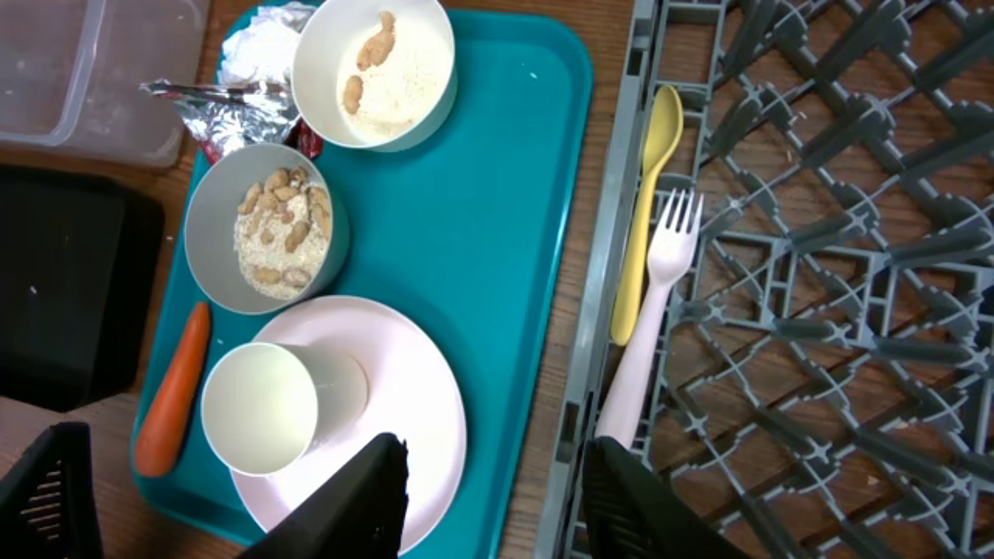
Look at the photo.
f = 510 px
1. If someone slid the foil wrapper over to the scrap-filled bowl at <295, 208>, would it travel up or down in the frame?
Down.
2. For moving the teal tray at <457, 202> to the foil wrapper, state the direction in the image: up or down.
Up.
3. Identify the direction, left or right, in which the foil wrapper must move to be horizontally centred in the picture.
Right.
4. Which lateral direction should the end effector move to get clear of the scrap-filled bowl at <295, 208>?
Right.
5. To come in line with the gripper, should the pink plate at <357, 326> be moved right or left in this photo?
Right.
